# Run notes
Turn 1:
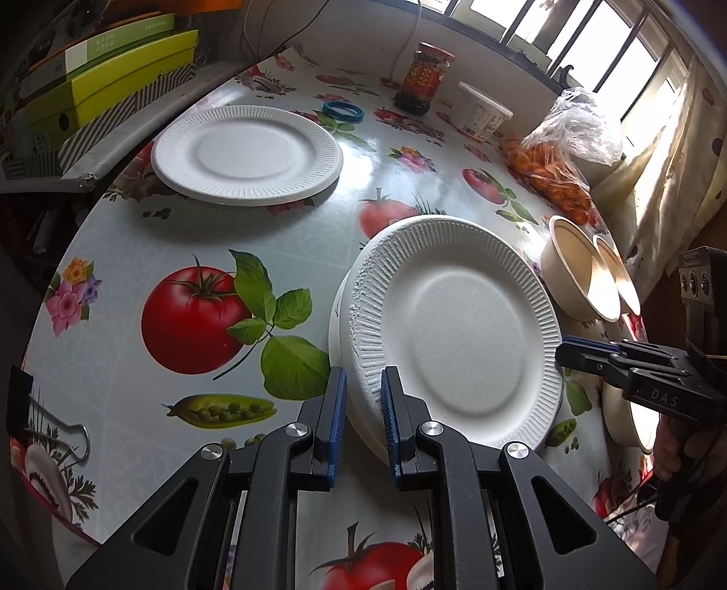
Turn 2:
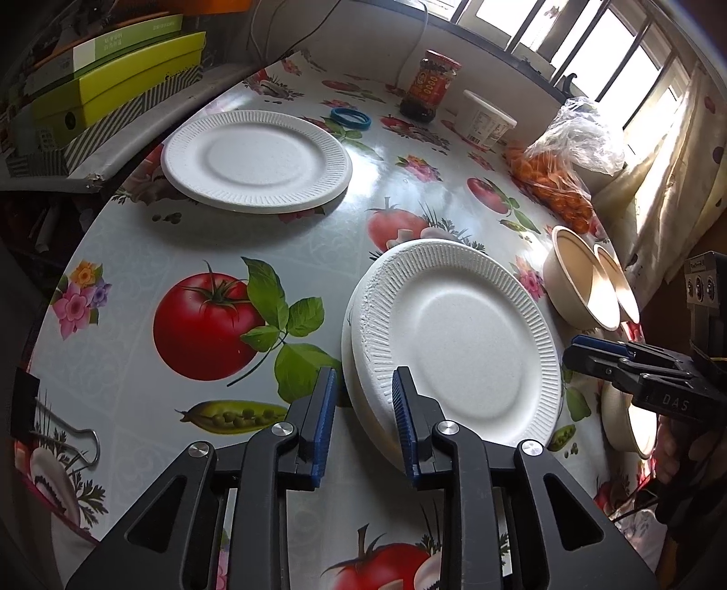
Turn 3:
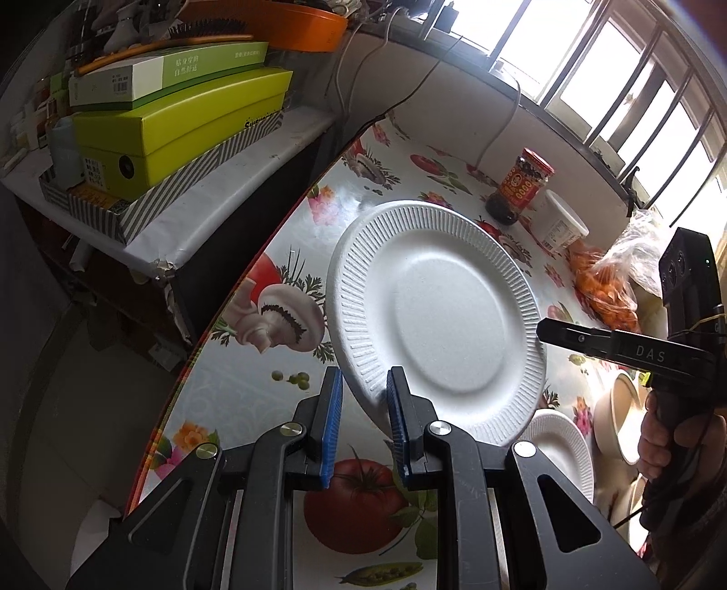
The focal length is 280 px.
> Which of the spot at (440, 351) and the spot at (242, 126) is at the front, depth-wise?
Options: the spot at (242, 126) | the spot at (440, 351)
the spot at (440, 351)
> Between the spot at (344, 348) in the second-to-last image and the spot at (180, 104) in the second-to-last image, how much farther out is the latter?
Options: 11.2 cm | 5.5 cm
11.2 cm
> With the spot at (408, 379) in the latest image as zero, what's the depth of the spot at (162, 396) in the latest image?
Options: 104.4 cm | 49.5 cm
49.5 cm
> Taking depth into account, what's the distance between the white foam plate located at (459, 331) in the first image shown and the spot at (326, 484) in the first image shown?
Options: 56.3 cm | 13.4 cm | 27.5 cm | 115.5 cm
13.4 cm
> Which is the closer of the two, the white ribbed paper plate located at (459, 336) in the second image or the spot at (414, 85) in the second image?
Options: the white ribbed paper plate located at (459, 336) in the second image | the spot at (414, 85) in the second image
the white ribbed paper plate located at (459, 336) in the second image
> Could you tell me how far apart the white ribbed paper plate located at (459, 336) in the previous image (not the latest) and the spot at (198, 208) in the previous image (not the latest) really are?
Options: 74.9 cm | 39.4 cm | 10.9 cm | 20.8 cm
20.8 cm
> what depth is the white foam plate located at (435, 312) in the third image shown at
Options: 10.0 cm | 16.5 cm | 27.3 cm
16.5 cm
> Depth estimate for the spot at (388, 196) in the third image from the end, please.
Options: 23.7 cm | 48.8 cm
23.7 cm
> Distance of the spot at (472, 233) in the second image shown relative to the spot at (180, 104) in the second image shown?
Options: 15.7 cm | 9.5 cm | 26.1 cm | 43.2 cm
43.2 cm
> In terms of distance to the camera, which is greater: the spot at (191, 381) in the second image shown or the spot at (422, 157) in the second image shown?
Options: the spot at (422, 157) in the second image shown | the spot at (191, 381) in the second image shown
the spot at (422, 157) in the second image shown
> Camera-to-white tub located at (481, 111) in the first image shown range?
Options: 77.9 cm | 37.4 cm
37.4 cm
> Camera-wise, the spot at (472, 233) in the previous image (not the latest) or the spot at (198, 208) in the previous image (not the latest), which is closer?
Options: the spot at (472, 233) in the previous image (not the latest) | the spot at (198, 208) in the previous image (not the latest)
the spot at (198, 208) in the previous image (not the latest)
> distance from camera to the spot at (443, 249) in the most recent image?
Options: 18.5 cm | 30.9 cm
18.5 cm
